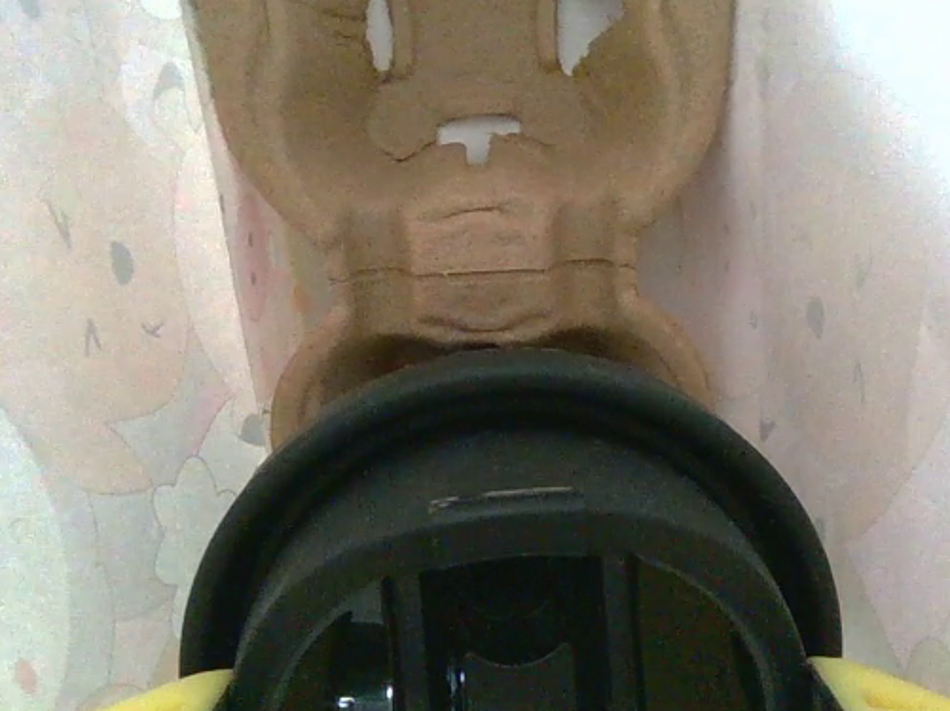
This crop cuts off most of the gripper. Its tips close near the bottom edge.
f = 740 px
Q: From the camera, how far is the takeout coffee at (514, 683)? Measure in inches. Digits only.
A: 3.2
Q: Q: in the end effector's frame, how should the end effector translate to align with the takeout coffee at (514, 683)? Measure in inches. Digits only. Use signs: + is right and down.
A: 0.0, -0.4
